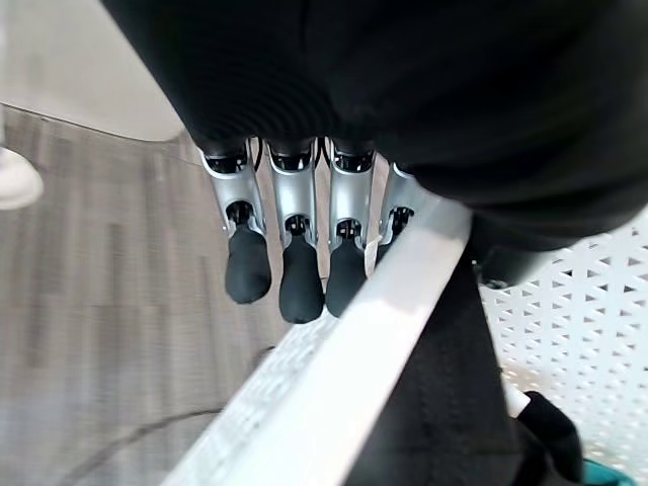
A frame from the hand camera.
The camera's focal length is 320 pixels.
The real-world distance between the spot at <615, 365> and the spot at <454, 345> is approximately 24.4 cm.
Comparing the spot at <14, 353> with the spot at <615, 365>, the object at greater depth is the spot at <14, 353>.
The distance between the lens and the spot at <454, 345> is 7.2 cm.
As the crow flies, the spot at <582, 340> to the spot at <425, 460> is 24.1 cm.
From the lens, the spot at <99, 229> is about 69.1 cm away.
Between the spot at <582, 340> and the spot at <177, 239>, the greater distance from the camera belongs to the spot at <177, 239>.
The distance from the camera to the spot at <425, 460> is 6.1 cm.
